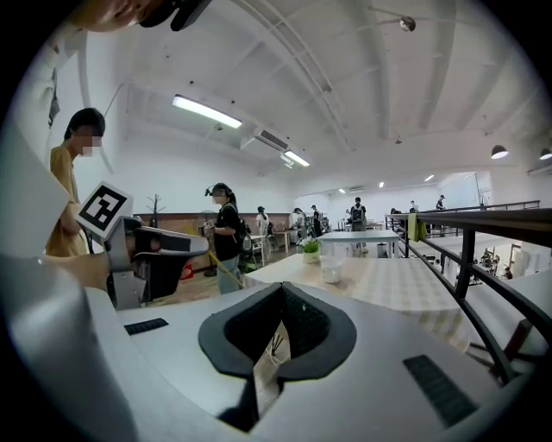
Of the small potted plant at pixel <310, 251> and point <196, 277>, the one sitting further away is point <196, 277>.
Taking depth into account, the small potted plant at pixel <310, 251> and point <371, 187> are 4.57 metres apart.
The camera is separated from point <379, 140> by 2.78 metres.
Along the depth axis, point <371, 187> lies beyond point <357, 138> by 1.07 metres.
